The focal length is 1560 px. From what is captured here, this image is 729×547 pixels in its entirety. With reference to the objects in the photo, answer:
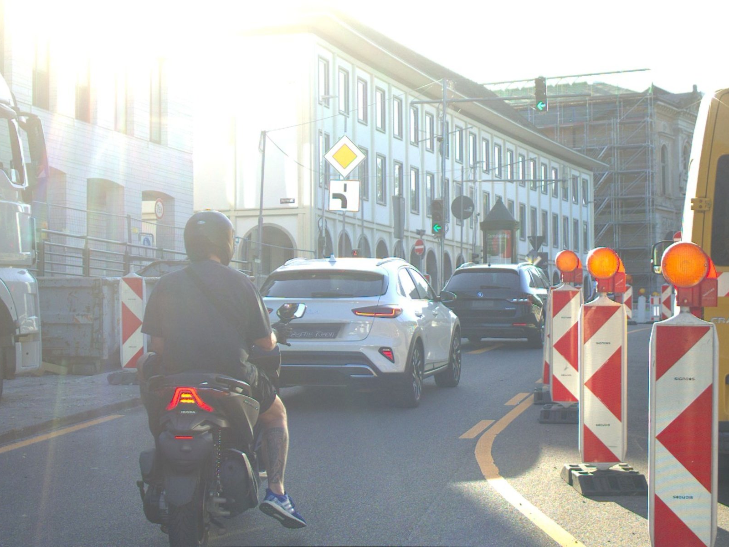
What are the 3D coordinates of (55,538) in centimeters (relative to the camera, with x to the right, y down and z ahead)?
(-165, 141, 834)

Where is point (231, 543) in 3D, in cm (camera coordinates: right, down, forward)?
(-65, 130, 759)

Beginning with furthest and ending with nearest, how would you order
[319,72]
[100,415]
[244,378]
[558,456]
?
[319,72]
[100,415]
[558,456]
[244,378]

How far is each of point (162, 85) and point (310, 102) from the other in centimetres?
1541

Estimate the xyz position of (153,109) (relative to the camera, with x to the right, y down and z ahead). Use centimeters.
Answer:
(-597, -462, 4409)

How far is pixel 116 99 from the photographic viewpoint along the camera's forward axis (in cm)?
4186

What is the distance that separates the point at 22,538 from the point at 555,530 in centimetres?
289

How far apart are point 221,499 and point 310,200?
52293 mm

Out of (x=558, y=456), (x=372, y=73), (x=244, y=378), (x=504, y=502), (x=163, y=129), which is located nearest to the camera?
(x=244, y=378)

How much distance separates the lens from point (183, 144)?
4616 cm

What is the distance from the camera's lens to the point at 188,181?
4648 centimetres

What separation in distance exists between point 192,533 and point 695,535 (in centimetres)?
229

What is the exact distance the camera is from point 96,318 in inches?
811

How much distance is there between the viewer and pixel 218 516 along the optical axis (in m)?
7.44

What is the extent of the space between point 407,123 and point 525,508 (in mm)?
60907

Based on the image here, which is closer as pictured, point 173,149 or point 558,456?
point 558,456

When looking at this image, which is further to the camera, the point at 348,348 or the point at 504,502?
the point at 348,348

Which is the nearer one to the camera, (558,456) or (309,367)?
(558,456)

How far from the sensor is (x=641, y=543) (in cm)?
830

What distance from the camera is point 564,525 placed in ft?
28.6

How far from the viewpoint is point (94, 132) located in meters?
40.4

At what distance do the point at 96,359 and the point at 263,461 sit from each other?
1291cm

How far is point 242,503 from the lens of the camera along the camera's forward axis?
737 centimetres
